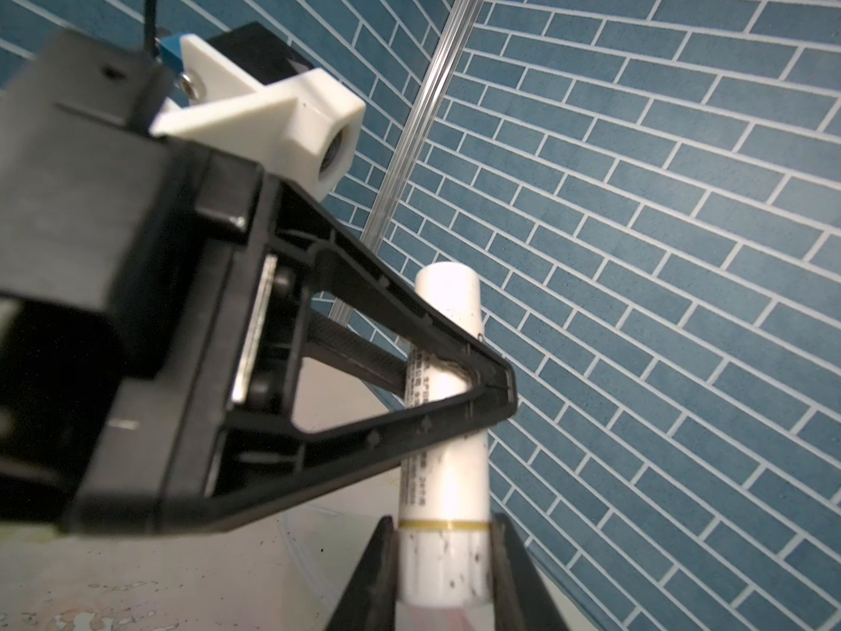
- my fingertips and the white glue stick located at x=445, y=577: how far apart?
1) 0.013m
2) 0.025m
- 1) 0.013m
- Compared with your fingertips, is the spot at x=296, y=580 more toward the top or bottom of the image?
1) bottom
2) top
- 1) bottom
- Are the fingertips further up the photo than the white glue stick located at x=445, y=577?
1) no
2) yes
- 2) yes
